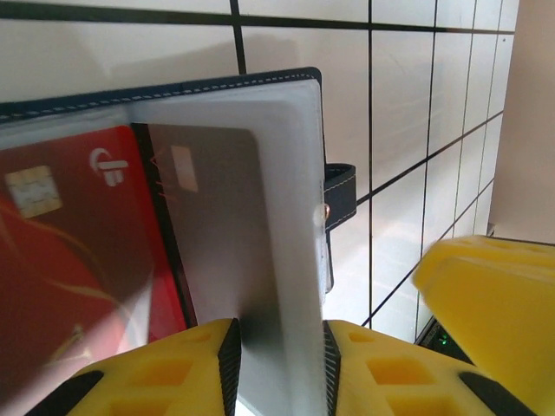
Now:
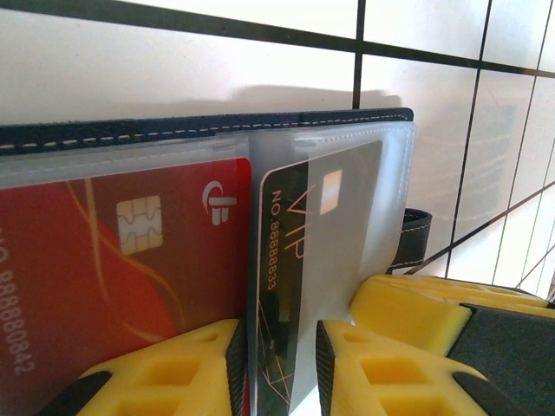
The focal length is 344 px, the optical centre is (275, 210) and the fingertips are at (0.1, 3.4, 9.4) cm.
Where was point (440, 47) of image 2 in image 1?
[323, 13]
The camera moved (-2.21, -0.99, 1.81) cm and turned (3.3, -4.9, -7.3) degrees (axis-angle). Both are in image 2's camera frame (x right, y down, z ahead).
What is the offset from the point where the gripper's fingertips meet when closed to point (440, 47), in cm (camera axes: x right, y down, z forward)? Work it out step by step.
In image 1: (323, 13)
Lens distortion: small
Without the rotation = (323, 13) rotated by (-3.3, 4.9, 7.3) degrees = (375, 44)
Disparity in x = 375 - 440 = -65 px
Pixels from centre = 375 - 275 = 100 px
Depth = (focal length * move right - pixels from centre * move ahead) / disparity = (344 * (-2.21) - 100 * 1.81) / (-65) = (-760.24 - 181) / (-65) = -941.24 / (-65) = 14.5 cm
Right of the camera = (x - centre x) * depth / focal length = (440 - 275) * 14.5 / 344 = 7.0 cm
Down from the camera = (y - centre y) * depth / focal length = (47 - 210) * 14.5 / 344 = -6.9 cm
Offset = (right, down, depth) - fingertips = (7.0, -6.9, 14.5) - (0.1, 3.4, 9.4) = (6.9, -10.3, 5.1) cm
Would the fingertips close on that exact spot? no
